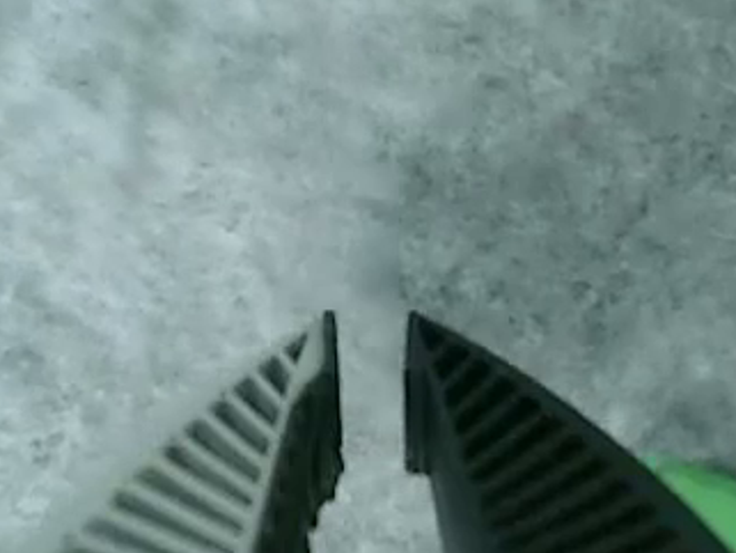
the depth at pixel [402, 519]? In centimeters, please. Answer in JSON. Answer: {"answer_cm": 14.6}
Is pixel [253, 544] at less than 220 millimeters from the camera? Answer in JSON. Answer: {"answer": true}
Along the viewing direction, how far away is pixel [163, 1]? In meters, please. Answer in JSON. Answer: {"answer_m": 0.133}
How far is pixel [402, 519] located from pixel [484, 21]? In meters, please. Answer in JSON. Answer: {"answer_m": 0.069}
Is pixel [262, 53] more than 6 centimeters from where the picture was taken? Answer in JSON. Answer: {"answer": true}
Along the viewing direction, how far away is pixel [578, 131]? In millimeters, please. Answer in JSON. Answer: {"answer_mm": 133}
